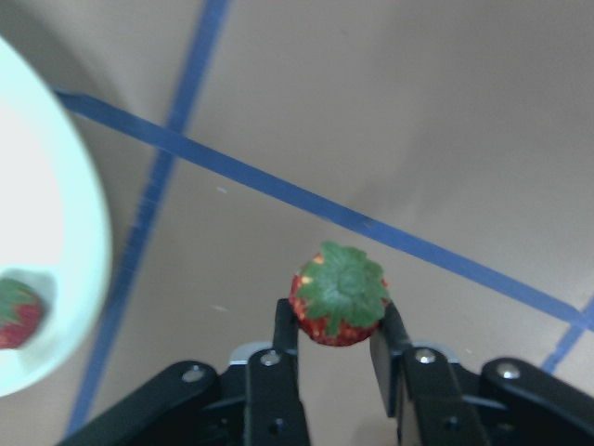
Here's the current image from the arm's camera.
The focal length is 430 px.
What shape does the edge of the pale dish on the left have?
Curved, like a circle
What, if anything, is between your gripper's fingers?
A red strawberry with its green leaves on is between the fingers.
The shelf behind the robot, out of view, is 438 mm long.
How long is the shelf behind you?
The shelf behind me is 438 mm long.
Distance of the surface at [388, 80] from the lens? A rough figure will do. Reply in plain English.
0.19 m from the camera.
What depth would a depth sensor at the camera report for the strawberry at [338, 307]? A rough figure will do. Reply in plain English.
0.13 m, roughly.
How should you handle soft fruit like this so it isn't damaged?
Use a light grip so the soft fruit doesn't get squashed or bruised.
